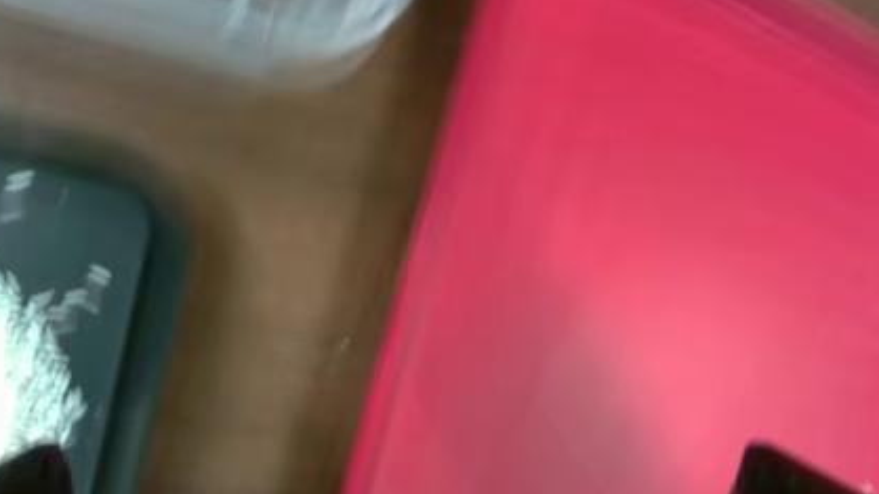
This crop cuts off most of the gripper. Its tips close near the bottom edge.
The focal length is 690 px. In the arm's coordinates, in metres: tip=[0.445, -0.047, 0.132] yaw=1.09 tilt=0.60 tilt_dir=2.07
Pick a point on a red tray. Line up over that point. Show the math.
Red tray: at (718, 215)
Where the gripper would land: (257, 353)
Gap right in the image: about 0.186 m
Gap up in the image: about 0.051 m
Image right, in the arm's axes = (cos(yaw), sin(yaw)) = (cos(1.09), sin(1.09)) = (0.462, 0.887)
Image up, in the arm's axes = (-sin(yaw), cos(yaw)) = (-0.887, 0.462)
Move = gap right * image right + gap up * image up = 0.186 * (0.462, 0.887) + 0.051 * (-0.887, 0.462) = (0.041, 0.189) m
Target = tip + move = (0.445, -0.047) + (0.041, 0.189) = (0.486, 0.142) m
Length of the move = sqrt(0.041^2 + 0.189^2) = 0.193 m
Lined up before the move (within 0.02 m)? 0.193 >= 0.02, so no
